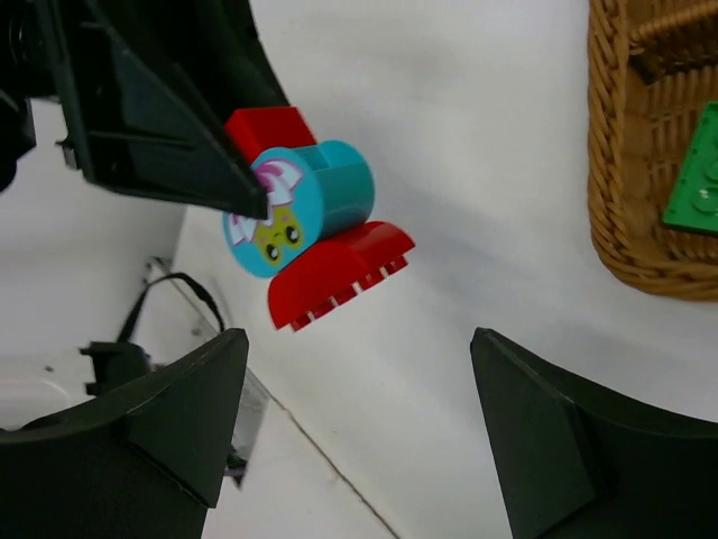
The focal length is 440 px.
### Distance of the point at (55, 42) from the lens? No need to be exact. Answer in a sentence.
From where the picture was taken, the point at (55, 42) is about 7 inches away.

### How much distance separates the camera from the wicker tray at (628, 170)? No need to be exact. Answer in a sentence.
The camera depth at the wicker tray at (628, 170) is 9 inches.

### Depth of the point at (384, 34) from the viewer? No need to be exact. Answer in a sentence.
From the viewpoint of this photo, the point at (384, 34) is 16 inches away.

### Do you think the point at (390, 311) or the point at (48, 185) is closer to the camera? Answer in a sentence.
In the comparison between the point at (390, 311) and the point at (48, 185), the closer to the camera is the point at (390, 311).

